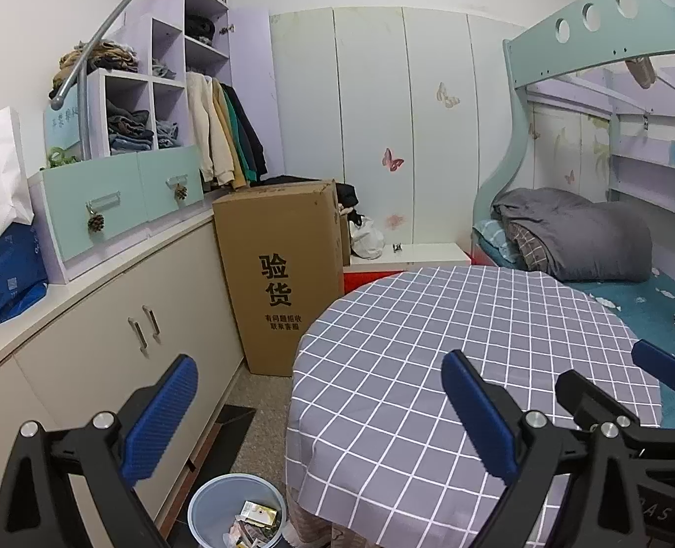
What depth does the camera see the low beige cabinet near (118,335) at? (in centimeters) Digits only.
59.3
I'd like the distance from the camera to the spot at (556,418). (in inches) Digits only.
9.5
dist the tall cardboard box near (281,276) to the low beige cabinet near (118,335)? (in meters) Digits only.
0.662
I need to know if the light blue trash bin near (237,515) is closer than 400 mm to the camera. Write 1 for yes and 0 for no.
0
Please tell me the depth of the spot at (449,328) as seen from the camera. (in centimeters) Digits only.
43.3
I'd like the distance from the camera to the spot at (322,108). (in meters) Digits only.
1.531
